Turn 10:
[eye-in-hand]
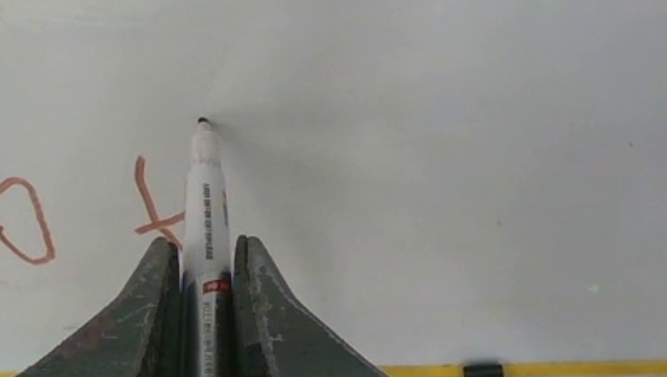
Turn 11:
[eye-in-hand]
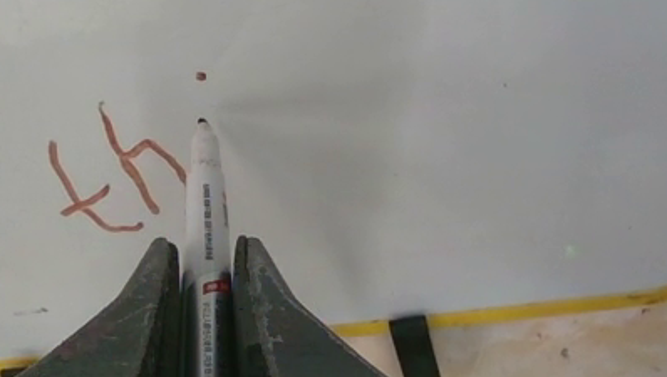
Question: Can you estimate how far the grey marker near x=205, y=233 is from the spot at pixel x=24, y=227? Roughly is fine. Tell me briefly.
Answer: approx 14 centimetres

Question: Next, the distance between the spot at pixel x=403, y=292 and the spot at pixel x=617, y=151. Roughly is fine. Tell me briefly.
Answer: ~8 centimetres

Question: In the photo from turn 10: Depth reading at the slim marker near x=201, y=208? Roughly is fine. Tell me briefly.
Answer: 15 centimetres, roughly.

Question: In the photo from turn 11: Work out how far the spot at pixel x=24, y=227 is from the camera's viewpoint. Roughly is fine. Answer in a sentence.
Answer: The camera is 25 centimetres from the spot at pixel x=24, y=227.

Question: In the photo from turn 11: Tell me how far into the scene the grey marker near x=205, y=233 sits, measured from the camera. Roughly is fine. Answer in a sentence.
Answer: That's 14 centimetres.

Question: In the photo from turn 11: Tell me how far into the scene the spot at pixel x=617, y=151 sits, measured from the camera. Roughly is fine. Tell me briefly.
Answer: Maybe 22 centimetres.

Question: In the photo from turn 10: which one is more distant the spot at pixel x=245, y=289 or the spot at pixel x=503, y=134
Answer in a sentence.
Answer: My answer is the spot at pixel x=503, y=134.

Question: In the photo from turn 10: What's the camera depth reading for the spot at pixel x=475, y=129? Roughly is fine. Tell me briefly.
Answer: 21 centimetres.

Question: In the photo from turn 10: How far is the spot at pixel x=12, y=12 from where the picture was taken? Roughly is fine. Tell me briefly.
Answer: Estimated at 19 centimetres.

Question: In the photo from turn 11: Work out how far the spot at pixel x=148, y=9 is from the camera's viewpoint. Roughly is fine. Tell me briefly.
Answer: Looks like 20 centimetres.

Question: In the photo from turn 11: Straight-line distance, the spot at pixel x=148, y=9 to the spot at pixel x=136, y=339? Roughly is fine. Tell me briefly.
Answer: ~13 centimetres

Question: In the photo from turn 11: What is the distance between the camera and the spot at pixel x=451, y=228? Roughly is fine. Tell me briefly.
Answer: Roughly 24 centimetres.

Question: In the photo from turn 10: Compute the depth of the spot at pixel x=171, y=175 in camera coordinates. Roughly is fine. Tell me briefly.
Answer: Around 23 centimetres.

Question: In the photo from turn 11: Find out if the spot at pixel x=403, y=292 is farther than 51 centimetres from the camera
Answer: no

